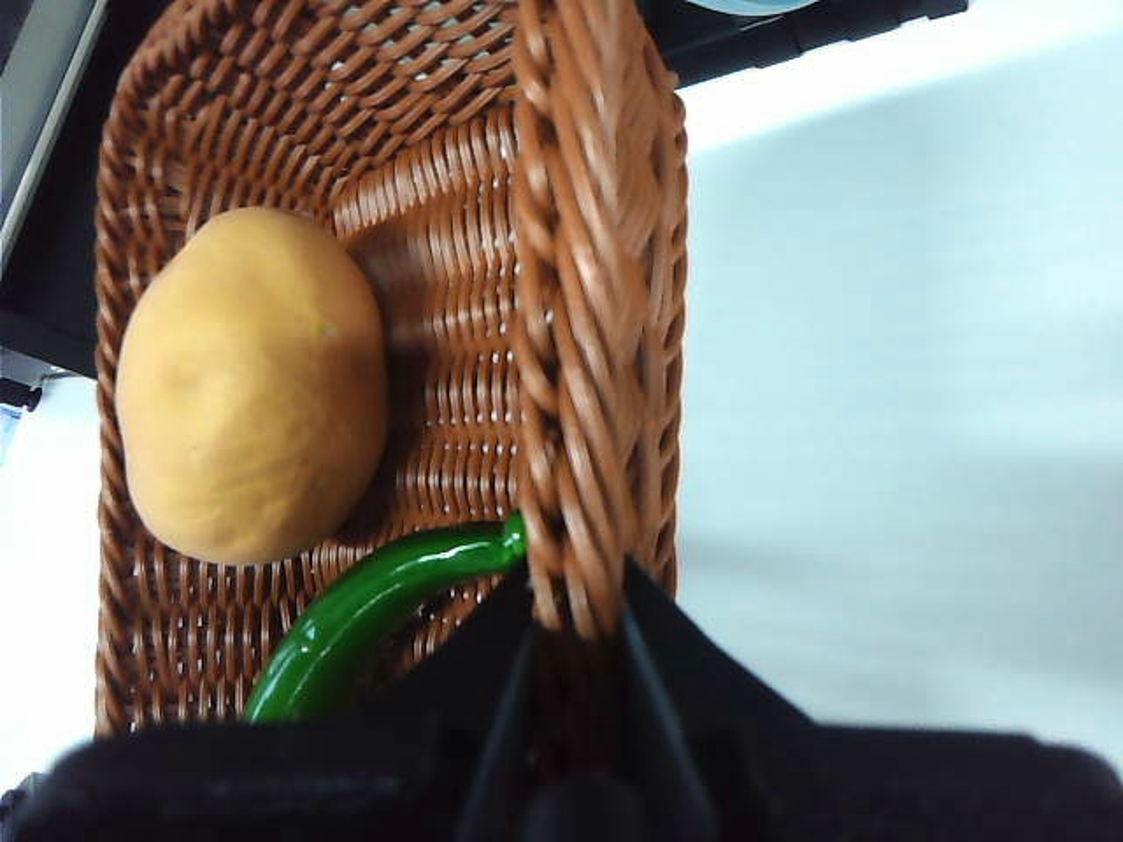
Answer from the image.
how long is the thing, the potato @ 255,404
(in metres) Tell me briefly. Physically, the potato @ 255,404 is about 0.089 m in length.
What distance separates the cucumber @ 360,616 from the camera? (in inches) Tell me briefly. Seen from the camera, the cucumber @ 360,616 lies at a depth of 6.8 in.
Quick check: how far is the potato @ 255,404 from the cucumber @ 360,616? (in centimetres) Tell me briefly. The potato @ 255,404 and the cucumber @ 360,616 sit about 5.4 cm from each other.
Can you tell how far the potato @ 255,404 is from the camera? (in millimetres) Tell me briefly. The potato @ 255,404 lies at roughly 182 mm from the camera.
